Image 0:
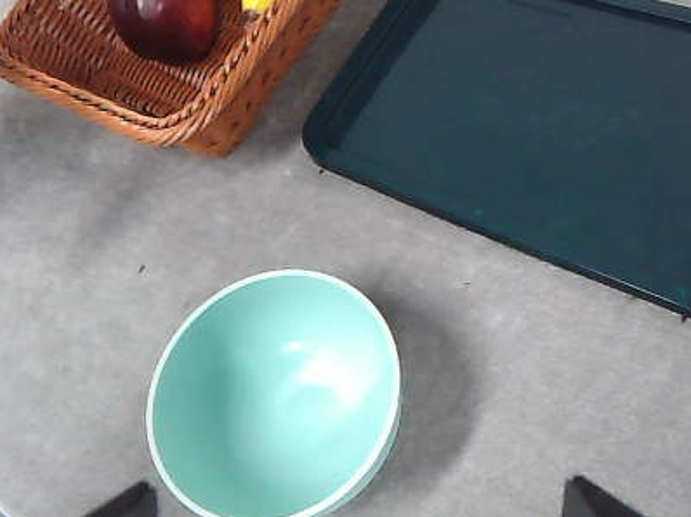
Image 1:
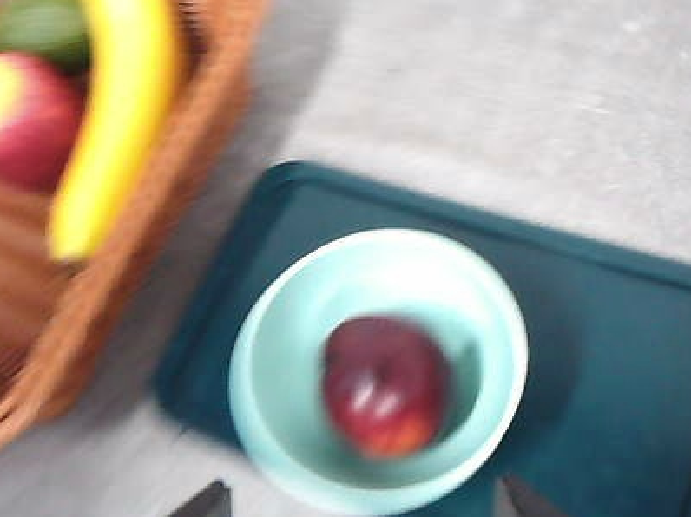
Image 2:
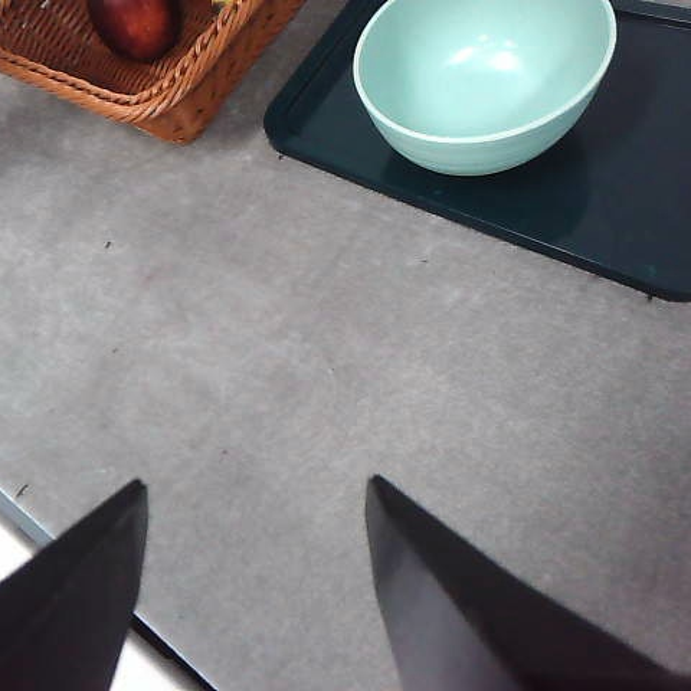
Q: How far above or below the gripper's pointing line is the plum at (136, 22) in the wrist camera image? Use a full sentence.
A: Measured in the wrist cam image, the plum at (136, 22)'s vertical distance from the end effector's aim line is 4.5 inches up.
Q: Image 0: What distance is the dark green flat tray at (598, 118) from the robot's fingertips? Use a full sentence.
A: The dark green flat tray at (598, 118) sits 13.5 inches from the gripper's fingertips.
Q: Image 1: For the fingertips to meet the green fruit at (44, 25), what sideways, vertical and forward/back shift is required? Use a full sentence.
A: Along the gripper's own axes, the green fruit at (44, 25) is offset from the fingertips by 6.8 inches to the left, 2.6 inches up and 13.9 inches forward.
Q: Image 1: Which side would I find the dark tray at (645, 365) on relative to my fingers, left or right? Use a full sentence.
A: To center on the dark tray at (645, 365), the arm must translate right.
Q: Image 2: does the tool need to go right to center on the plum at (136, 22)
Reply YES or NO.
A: NO.
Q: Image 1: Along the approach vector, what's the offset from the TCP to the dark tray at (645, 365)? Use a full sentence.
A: The fingertips would draw level with the dark tray at (645, 365) after a forward move of 8.4 inches.
